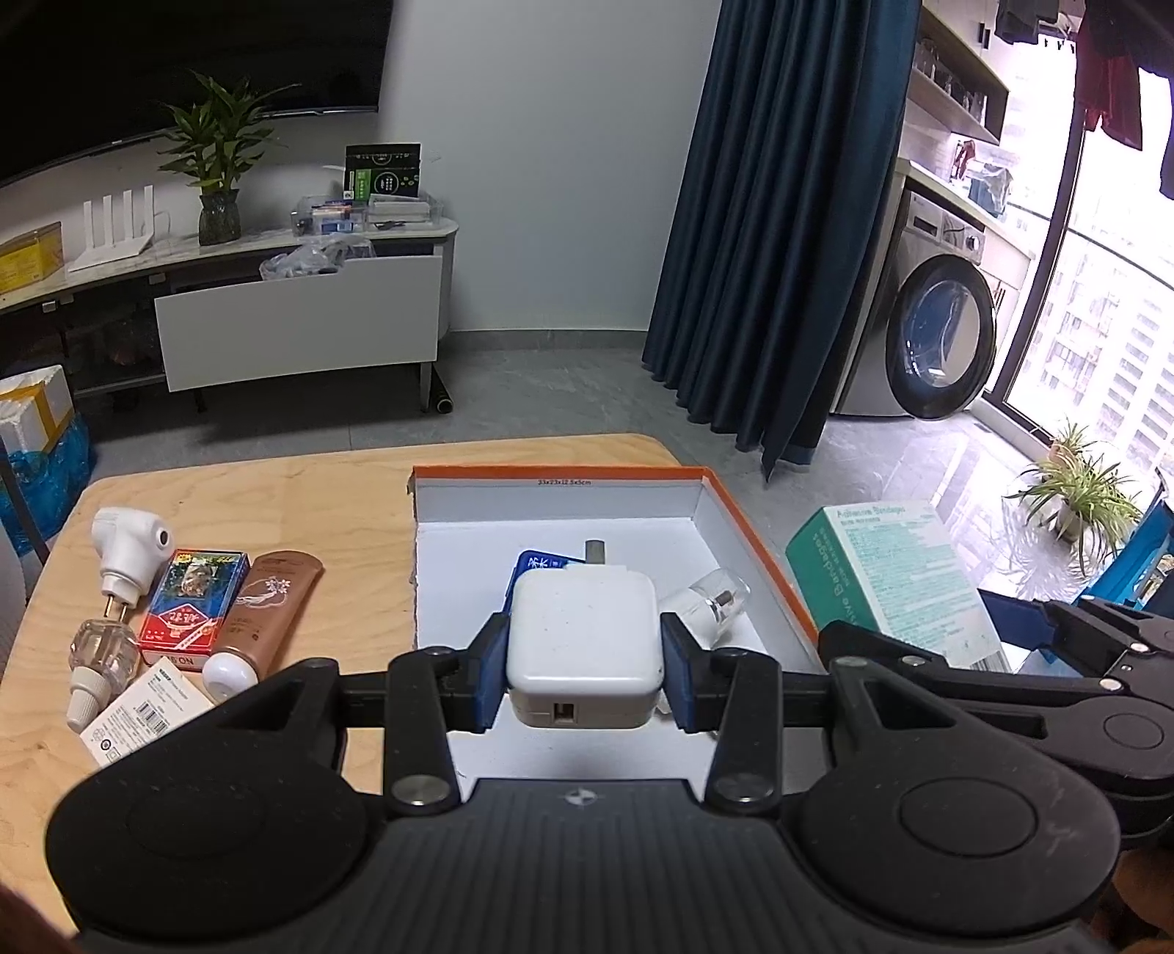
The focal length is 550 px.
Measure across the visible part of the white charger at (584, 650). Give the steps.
Physical size ~ 4.6 cm
Endpoints: (584, 564), (584, 728)
Size in the image = 728 - 564 = 164 px
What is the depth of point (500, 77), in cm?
112.4
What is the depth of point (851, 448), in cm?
155.8
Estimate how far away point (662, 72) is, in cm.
122.8
